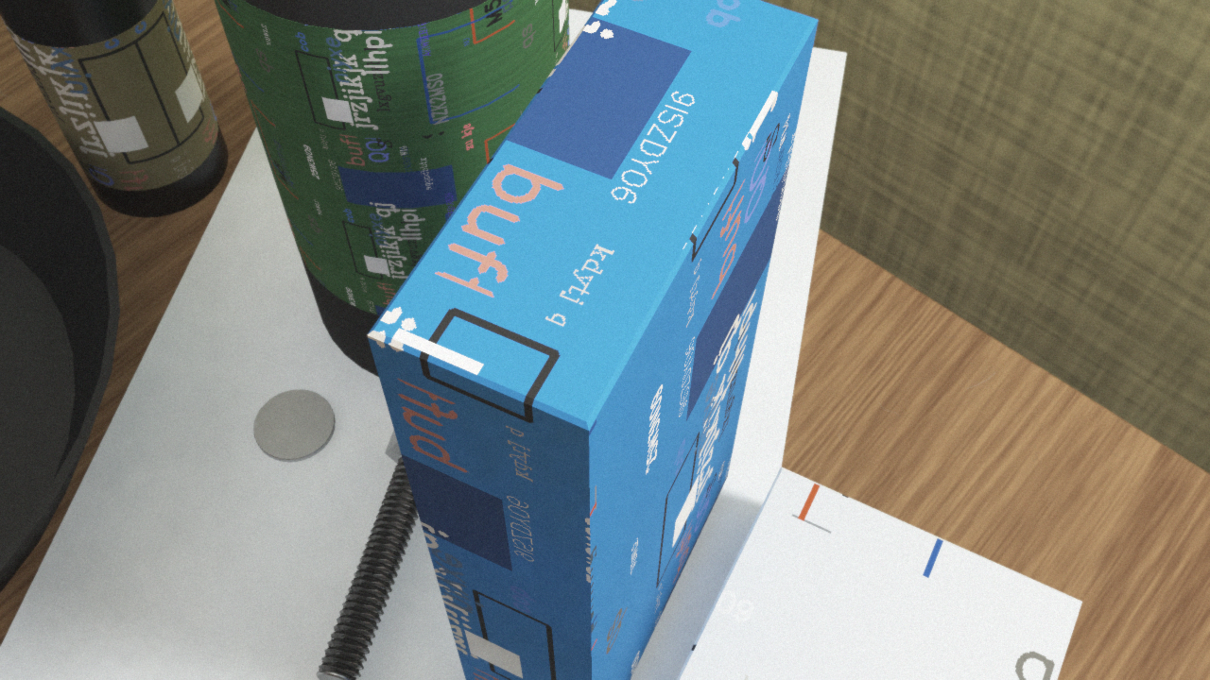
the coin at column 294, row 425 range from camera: 39.3cm
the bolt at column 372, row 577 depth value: 35.3cm
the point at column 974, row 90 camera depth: 63.3cm
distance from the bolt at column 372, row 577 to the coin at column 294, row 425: 6.5cm
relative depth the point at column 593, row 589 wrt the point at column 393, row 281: -11.6cm
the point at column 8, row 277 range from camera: 42.3cm
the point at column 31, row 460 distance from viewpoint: 38.6cm
